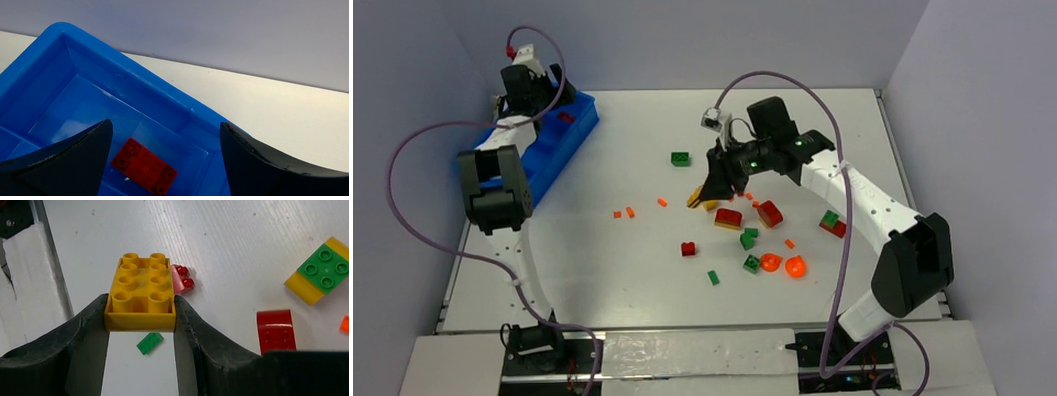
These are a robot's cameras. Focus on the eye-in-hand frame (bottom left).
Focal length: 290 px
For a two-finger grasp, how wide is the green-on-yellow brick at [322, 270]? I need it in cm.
3.2 centimetres
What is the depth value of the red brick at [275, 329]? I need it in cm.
26.9 centimetres
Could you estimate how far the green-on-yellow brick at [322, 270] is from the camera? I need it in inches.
9.4 inches
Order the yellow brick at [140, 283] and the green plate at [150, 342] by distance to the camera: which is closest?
the yellow brick
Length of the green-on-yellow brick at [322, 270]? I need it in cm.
6.1 centimetres
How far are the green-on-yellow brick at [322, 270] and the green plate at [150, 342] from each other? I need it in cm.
20.8 centimetres
